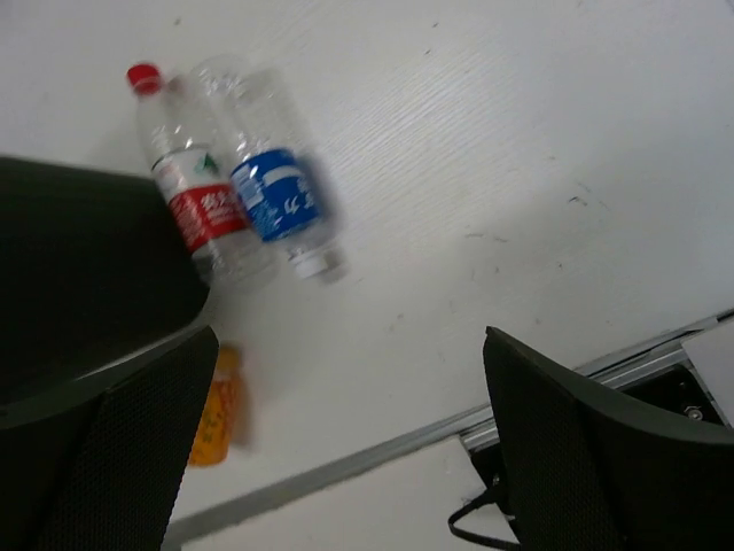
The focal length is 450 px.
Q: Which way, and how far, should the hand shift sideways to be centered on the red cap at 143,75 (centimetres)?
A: 21.5 cm to the left
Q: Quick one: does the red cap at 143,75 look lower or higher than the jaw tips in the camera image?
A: higher
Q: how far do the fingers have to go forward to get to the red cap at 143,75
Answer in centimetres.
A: 34.9 cm
